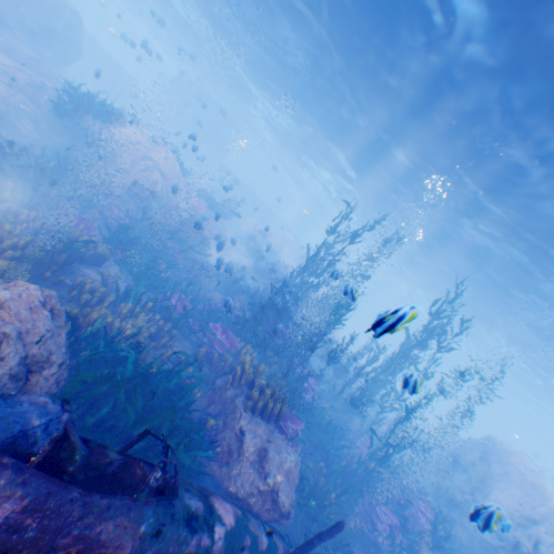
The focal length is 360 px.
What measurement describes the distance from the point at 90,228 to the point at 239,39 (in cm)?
2236

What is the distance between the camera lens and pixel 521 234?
1696cm

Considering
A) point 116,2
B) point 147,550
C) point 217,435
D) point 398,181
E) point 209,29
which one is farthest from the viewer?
point 116,2

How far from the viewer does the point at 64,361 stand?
5.21 metres

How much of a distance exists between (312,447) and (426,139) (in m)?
14.6

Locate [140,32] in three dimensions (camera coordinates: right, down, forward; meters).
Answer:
(-21.93, -39.30, 58.01)

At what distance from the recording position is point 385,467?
48.8ft

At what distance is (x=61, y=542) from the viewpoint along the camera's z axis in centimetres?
281

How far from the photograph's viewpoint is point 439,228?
24328mm

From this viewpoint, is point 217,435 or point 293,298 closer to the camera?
point 217,435

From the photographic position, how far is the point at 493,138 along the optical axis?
13.3m

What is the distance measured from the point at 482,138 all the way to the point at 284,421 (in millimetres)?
12922

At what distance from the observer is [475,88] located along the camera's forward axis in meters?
12.1

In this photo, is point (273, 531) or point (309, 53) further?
point (309, 53)

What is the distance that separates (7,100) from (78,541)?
1519 centimetres

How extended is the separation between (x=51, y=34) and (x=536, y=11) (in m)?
27.1

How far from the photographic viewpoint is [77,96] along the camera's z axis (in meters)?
16.3

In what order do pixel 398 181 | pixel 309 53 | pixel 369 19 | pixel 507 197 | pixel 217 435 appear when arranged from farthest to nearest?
1. pixel 398 181
2. pixel 309 53
3. pixel 507 197
4. pixel 369 19
5. pixel 217 435

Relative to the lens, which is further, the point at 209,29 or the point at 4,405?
the point at 209,29

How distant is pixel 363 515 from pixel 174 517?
31.8 ft

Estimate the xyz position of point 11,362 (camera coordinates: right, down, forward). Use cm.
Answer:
(-317, 103, 429)

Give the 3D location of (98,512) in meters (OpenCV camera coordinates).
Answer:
(-1.53, 2.02, 3.05)

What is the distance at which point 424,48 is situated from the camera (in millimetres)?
12532
